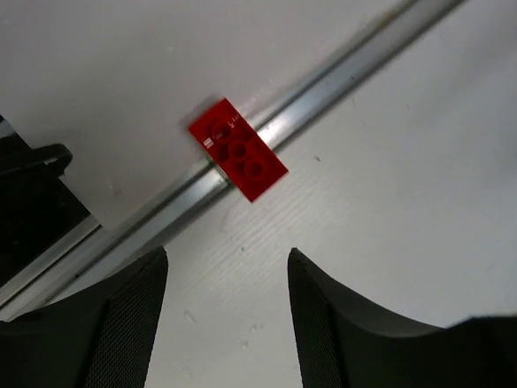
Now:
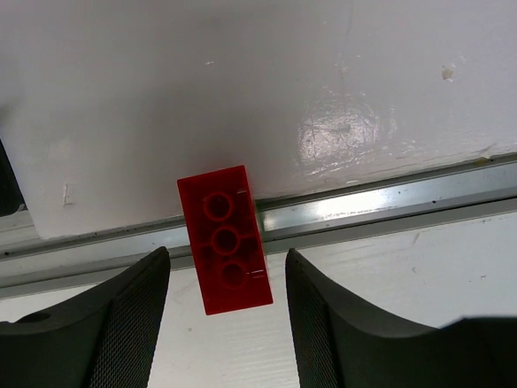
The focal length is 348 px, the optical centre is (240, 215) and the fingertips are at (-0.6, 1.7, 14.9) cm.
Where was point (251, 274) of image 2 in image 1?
[265, 162]
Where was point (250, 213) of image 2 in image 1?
[246, 125]
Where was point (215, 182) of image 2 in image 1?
[215, 115]
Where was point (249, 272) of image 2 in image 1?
[263, 162]
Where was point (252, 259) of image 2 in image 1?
[261, 152]
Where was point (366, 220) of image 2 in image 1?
[318, 111]
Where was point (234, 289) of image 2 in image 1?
[260, 177]
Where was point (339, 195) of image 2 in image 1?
[292, 103]
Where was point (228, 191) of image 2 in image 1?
[226, 118]
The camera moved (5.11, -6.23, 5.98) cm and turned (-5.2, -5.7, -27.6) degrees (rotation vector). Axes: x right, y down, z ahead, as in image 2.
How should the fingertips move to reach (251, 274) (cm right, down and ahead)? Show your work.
Match in image 1: (265, 162)
Lens distortion: small
With the camera's turn undone = (265, 162) rotated by (5.2, 5.7, 27.6) degrees = (330, 156)
Disparity in y = 156 - 274 = -118 px
Pixels from centre = 156 - 215 = -59 px
Depth = (focal length · move down - pixels from centre · move ahead) / disparity = (348 · (-6.23) - (-59) · 5.98) / (-118) = (-2168.04 - (-352.82)) / (-118) = -1815.22 / (-118) = 15.4 cm
Right of the camera = (x - centre x) · depth / focal length = (251 - 240) · 15.4 / 348 = 0.5 cm
Down from the camera = (y - centre y) · depth / focal length = (274 - 215) · 15.4 / 348 = 2.6 cm
Offset = (right, down, depth) - fingertips = (0.5, 2.6, 15.4) - (-0.6, 1.7, 14.9) = (1.1, 0.9, 0.5) cm
If I closed now, would that point be between the fingertips? yes
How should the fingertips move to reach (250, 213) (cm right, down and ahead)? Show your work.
Match in image 1: (246, 125)
Lens distortion: small
With the camera's turn undone = (246, 125) rotated by (5.2, 5.7, 27.6) degrees = (331, 112)
Disparity in y = 112 - 213 = -101 px
Pixels from centre = 112 - 215 = -103 px
Depth = (focal length · move down - pixels from centre · move ahead) / disparity = (348 · (-6.23) - (-103) · 5.98) / (-101) = (-2168.04 - (-615.94)) / (-101) = -1552.1 / (-101) = 15.4 cm
Right of the camera = (x - centre x) · depth / focal length = (250 - 240) · 15.4 / 348 = 0.4 cm
Down from the camera = (y - centre y) · depth / focal length = (213 - 215) · 15.4 / 348 = -0.1 cm
Offset = (right, down, depth) - fingertips = (0.4, -0.1, 15.4) - (-0.6, 1.7, 14.9) = (1.0, -1.8, 0.5) cm
If I closed now, would that point be between the fingertips? no
